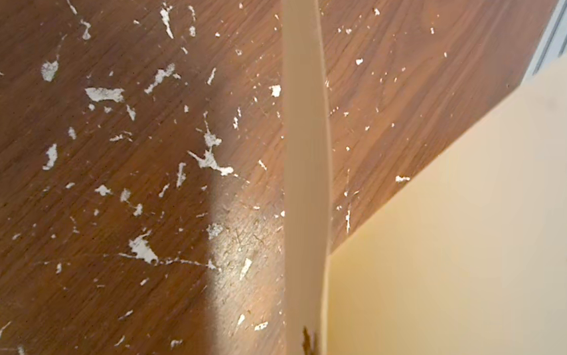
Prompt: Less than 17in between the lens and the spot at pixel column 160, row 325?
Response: yes

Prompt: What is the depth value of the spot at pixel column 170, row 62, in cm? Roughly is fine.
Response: The spot at pixel column 170, row 62 lies at roughly 23cm from the camera.

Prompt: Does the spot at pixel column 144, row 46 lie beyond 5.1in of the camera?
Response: yes

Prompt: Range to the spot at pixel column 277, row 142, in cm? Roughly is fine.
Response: The camera sees the spot at pixel column 277, row 142 at a depth of 27cm.

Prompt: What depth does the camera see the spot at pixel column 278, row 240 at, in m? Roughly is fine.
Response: Looking through the camera, the spot at pixel column 278, row 240 is about 0.27m away.

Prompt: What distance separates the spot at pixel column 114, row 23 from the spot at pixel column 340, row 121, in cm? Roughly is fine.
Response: As the crow flies, the spot at pixel column 114, row 23 to the spot at pixel column 340, row 121 is 15cm.

